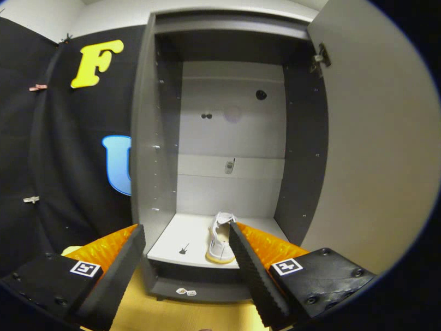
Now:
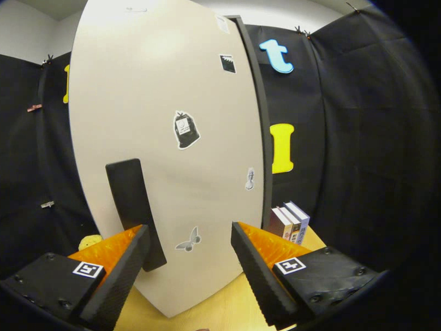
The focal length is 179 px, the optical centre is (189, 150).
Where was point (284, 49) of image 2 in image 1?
hidden
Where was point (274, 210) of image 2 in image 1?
hidden
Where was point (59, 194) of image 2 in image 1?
[46, 189]
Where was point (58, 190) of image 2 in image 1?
[46, 185]
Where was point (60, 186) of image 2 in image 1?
[48, 180]
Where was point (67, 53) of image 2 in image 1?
[91, 34]
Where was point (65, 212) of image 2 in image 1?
[50, 211]
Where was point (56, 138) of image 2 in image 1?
[54, 126]
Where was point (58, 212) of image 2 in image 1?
[42, 210]
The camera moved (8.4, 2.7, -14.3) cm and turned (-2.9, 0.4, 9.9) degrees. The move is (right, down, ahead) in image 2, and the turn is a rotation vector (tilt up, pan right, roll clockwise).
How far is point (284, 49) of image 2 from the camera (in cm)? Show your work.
Match in image 1: hidden, so can't triangulate
Depth by eye: about 83.4 cm
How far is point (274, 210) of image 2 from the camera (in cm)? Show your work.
Match in image 1: hidden, so can't triangulate
Depth by eye: about 60.8 cm
